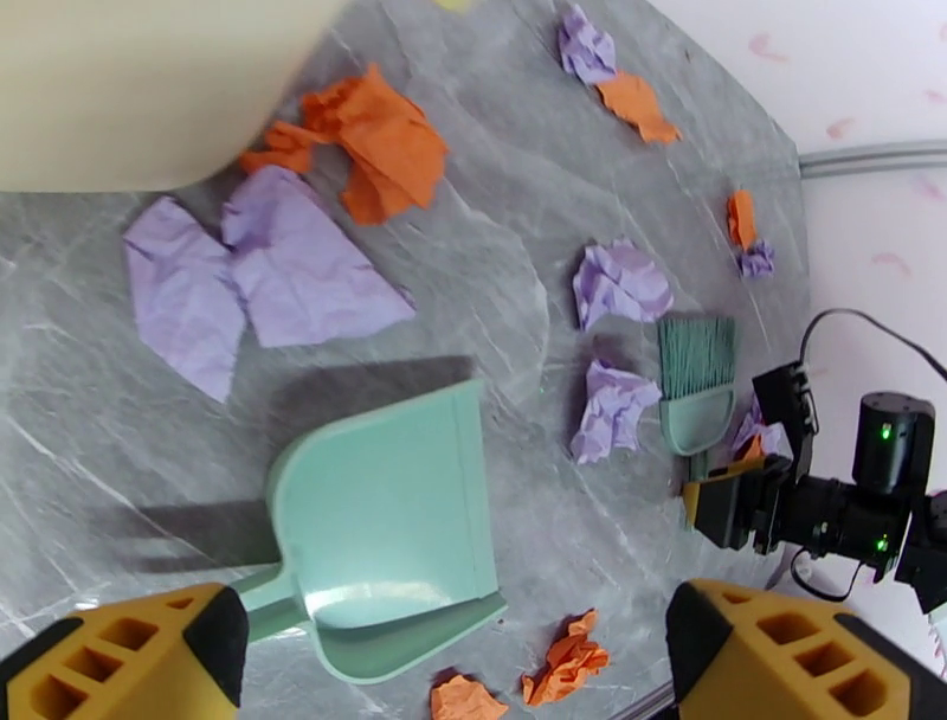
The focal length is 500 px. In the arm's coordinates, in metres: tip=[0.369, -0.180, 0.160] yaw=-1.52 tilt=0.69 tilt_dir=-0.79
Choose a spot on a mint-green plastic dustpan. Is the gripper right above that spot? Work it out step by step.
Mint-green plastic dustpan: pixel (386, 576)
Spot straight below the gripper: (290, 464)
Error right in the picture ~ 0.048 m
Error up in the picture ~ -0.067 m
Picture right, in the arm's axes = (cos(yaw), sin(yaw)) = (cos(-1.52), sin(-1.52)) = (0.051, -0.999)
Picture up, in the arm's axes = (-sin(yaw), cos(yaw)) = (0.999, 0.051)
Move = error right * picture right + error up * picture up = 0.048 * (0.051, -0.999) + (-0.067) * (0.999, 0.051) = (-0.064, -0.051) m
Target = tip + move = (0.369, -0.180) + (-0.064, -0.051) = (0.305, -0.231) m
Distance to move = sqrt((-0.064)**2 + (-0.051)**2) = 0.082 m
Lined up (within 0.02 m)? 0.082 >= 0.02, so no
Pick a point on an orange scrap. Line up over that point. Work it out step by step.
Orange scrap: pixel (573, 659)
Spot straight below the gripper: (290, 464)
Error right in the picture ~ 0.176 m
Error up in the picture ~ -0.162 m
Picture right, in the arm's axes = (cos(yaw), sin(yaw)) = (cos(-1.52), sin(-1.52)) = (0.051, -0.999)
Picture up, in the arm's axes = (-sin(yaw), cos(yaw)) = (0.999, 0.051)
Move = error right * picture right + error up * picture up = 0.176 * (0.051, -0.999) + (-0.162) * (0.999, 0.051) = (-0.153, -0.184) m
Target = tip + move = (0.369, -0.180) + (-0.153, -0.184) = (0.216, -0.364) m
Distance to move = sqrt((-0.153)**2 + (-0.184)**2) = 0.239 m
Lined up before the move (within 0.02 m)? 0.239 >= 0.02, so no
